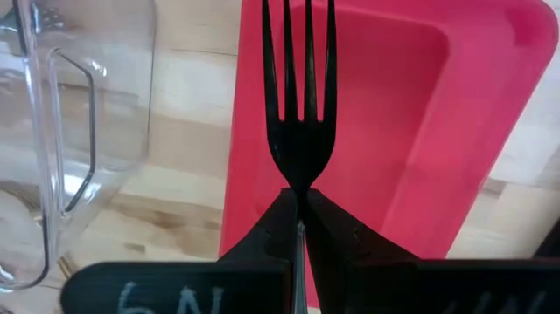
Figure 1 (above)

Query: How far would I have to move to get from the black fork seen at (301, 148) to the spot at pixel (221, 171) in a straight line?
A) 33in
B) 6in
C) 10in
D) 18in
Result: B
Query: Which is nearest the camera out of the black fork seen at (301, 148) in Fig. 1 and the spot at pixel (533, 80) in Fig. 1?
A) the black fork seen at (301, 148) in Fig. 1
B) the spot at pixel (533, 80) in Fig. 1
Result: A
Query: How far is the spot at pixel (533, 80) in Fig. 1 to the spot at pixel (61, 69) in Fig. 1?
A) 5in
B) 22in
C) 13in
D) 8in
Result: C
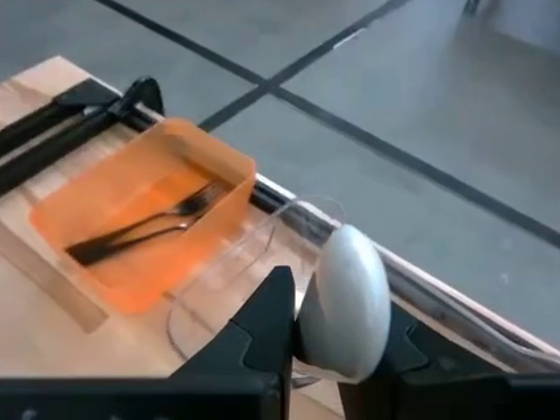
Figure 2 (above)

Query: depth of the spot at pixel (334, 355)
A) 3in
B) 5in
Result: A
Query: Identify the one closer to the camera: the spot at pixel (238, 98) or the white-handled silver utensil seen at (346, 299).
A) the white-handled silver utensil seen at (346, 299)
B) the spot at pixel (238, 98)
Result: A
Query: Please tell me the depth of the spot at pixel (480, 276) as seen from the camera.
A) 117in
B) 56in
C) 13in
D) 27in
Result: B
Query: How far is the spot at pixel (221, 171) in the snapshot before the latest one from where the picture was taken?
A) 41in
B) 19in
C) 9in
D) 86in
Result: C
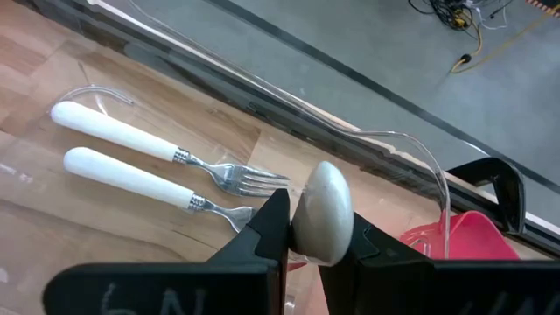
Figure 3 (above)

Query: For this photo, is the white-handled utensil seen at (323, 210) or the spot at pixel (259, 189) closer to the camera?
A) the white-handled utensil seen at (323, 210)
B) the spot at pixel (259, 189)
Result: A
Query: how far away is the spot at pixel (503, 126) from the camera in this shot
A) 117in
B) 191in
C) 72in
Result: C
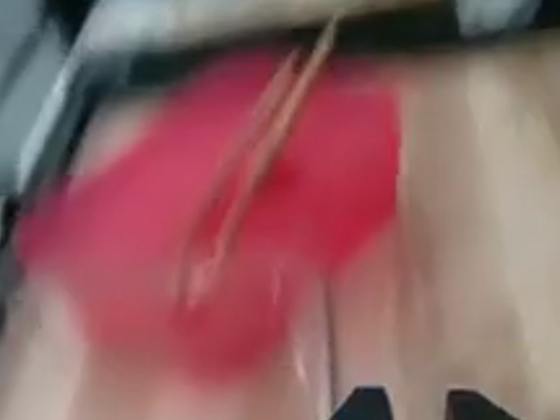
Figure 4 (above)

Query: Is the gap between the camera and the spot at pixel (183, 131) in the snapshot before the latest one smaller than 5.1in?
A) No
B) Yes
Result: A
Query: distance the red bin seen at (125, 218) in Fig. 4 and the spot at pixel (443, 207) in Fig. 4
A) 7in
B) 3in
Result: A
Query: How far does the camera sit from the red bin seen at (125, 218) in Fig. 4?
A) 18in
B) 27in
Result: A
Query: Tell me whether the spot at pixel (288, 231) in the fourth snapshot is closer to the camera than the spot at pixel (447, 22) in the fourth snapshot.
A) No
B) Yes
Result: B
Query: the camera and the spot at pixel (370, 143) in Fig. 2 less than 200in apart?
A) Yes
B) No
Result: A
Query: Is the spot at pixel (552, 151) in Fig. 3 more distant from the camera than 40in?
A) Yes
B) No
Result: A
